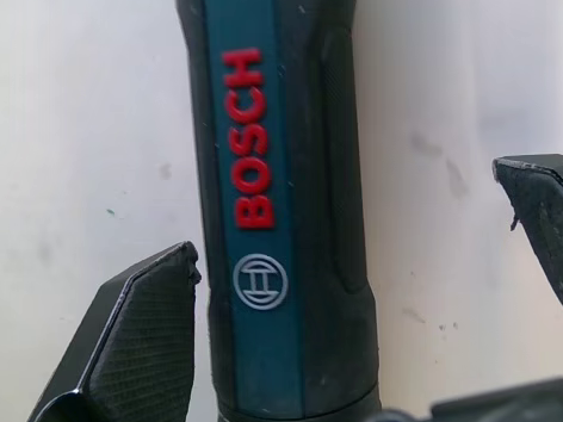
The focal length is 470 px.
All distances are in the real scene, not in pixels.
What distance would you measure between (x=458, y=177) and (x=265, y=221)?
5.1cm

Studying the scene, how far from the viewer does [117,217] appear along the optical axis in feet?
0.422

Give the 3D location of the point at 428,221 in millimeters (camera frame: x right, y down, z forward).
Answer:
(36, 2, 113)

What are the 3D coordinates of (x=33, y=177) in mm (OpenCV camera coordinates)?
(-69, -10, 132)

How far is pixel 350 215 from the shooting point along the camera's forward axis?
0.100 metres

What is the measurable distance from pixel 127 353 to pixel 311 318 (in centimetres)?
3.7

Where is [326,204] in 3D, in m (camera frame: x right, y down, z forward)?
(0.009, -0.001, 0.092)

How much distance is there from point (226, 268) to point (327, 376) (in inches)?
1.21

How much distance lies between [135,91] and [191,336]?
0.062 meters

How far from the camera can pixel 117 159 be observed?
0.125 m

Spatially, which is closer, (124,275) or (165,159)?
(124,275)

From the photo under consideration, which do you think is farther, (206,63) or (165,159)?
(165,159)

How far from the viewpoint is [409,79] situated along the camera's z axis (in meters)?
0.109

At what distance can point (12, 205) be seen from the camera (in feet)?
0.444

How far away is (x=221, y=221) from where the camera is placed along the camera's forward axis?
0.094 metres

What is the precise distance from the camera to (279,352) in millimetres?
96

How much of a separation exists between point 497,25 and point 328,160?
54 millimetres

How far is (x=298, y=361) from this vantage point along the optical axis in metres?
0.096

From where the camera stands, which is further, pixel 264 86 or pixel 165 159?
pixel 165 159

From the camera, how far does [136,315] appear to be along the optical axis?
8.1 centimetres

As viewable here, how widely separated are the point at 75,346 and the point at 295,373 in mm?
44
